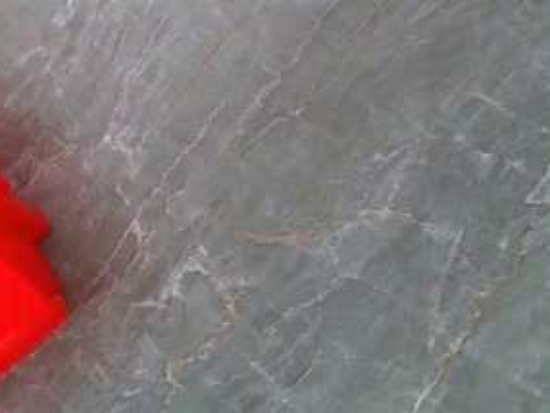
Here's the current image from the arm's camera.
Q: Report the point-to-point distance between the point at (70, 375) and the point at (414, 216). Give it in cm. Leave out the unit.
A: 13.8
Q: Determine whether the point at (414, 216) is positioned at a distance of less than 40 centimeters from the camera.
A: yes
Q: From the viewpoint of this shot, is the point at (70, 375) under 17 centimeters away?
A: no
